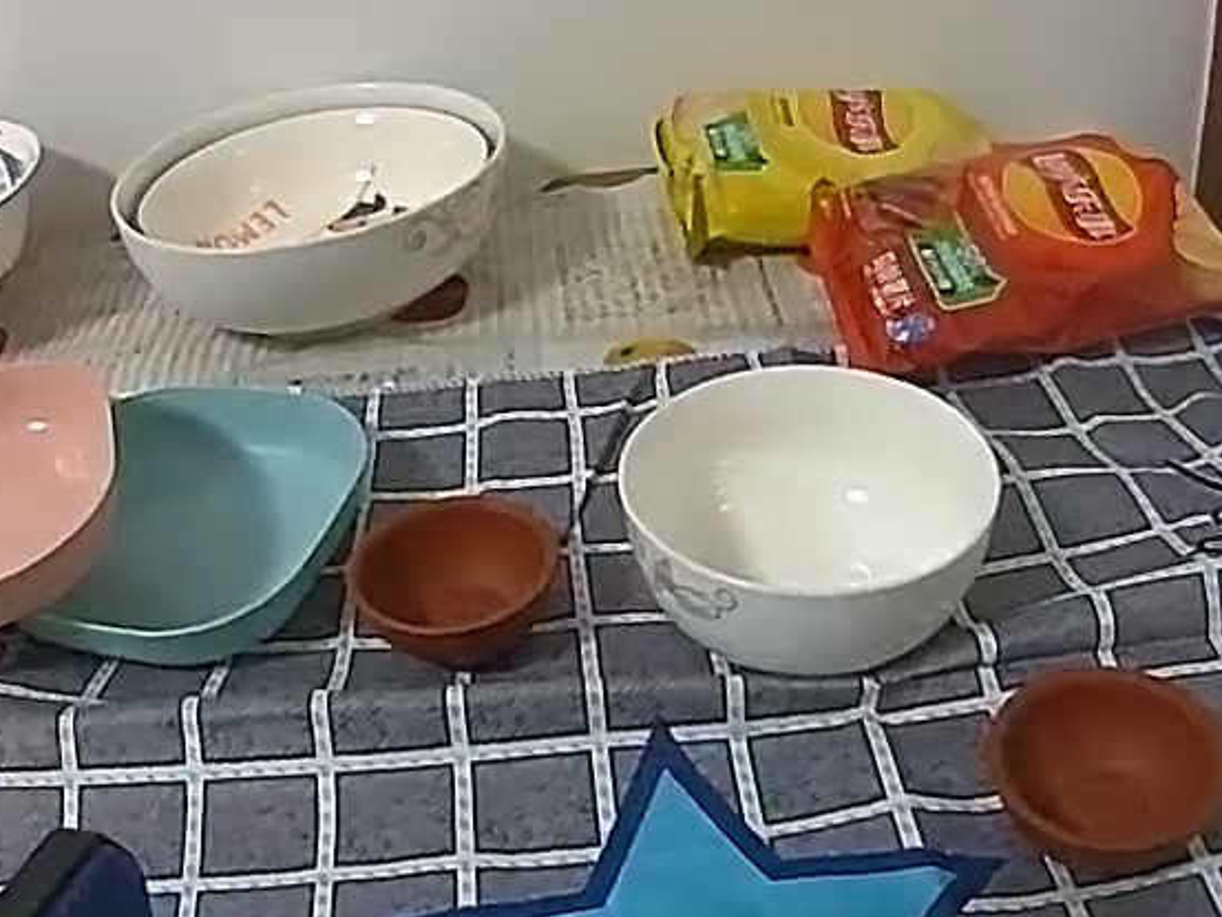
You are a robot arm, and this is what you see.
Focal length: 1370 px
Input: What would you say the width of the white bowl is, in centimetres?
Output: About 11.9 centimetres
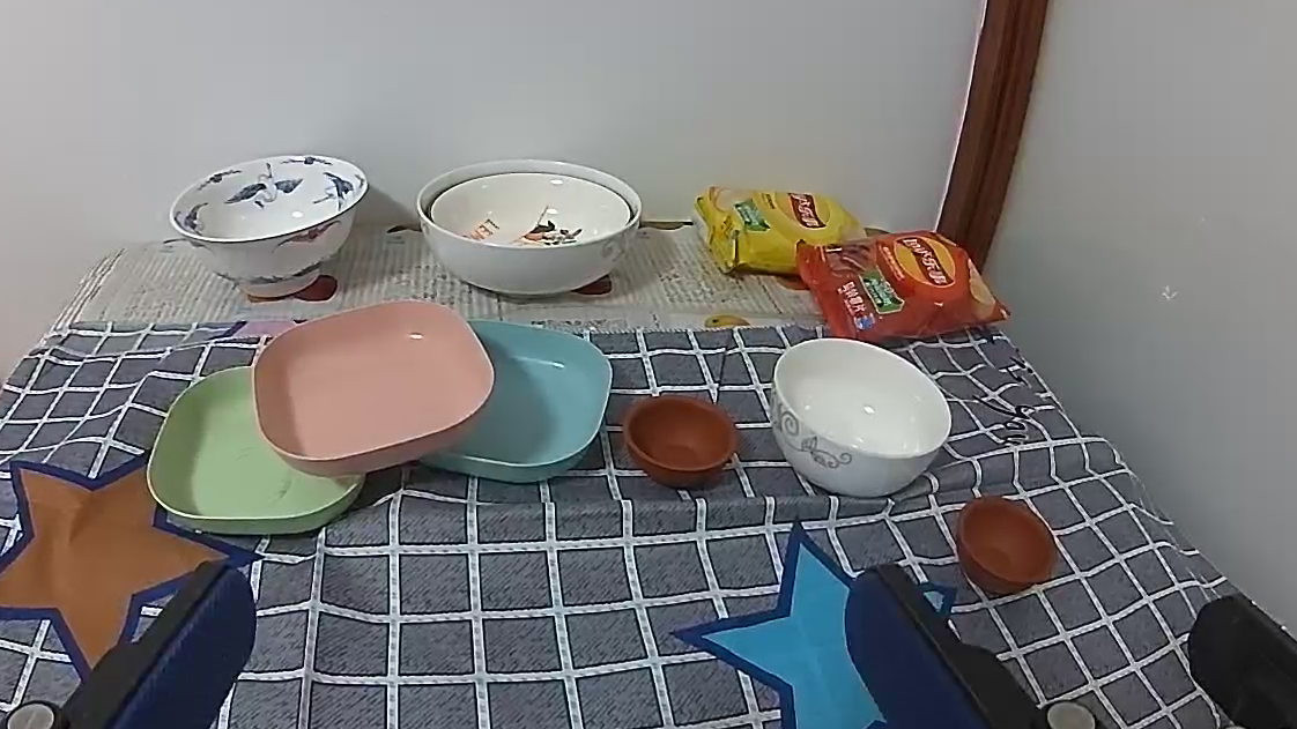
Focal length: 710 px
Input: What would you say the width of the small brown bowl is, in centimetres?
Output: About 7.2 centimetres
